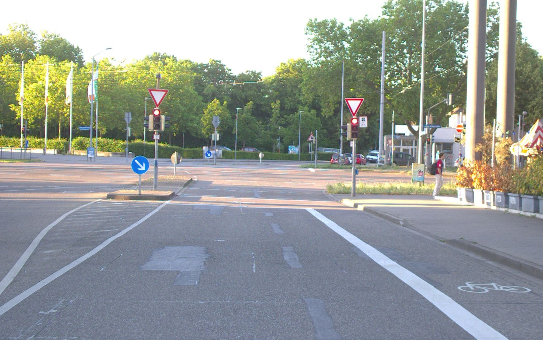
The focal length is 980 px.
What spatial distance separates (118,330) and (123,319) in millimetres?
528

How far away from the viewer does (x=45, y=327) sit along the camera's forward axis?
8446 mm

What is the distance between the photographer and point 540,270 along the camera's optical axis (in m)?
12.2

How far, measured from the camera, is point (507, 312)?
9520 mm

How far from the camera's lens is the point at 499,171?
28.6m

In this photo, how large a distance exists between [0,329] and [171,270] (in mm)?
4545

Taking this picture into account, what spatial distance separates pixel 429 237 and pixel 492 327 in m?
10.2

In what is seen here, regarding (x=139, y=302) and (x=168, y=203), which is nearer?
(x=139, y=302)

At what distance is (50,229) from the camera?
19017 mm

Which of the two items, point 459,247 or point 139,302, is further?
point 459,247

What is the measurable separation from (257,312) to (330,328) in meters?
0.97

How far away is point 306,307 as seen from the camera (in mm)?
9676

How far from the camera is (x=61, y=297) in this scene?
10.1 meters

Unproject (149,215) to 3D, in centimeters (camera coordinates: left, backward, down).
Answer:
(294, -2361, 110)

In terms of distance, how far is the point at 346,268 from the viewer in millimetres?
13369

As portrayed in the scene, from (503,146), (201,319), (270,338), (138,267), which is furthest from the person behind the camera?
(503,146)

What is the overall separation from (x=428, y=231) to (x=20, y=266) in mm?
9880

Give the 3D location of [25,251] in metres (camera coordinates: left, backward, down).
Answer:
(3.77, -14.97, 1.23)

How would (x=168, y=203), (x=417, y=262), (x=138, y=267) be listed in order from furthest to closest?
(x=168, y=203), (x=417, y=262), (x=138, y=267)

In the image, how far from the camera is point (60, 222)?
2120cm

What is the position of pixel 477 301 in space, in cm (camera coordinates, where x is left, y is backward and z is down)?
(-215, -1022, 136)

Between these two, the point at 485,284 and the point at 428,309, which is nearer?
the point at 428,309

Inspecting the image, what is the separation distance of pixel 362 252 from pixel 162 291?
17.8 feet
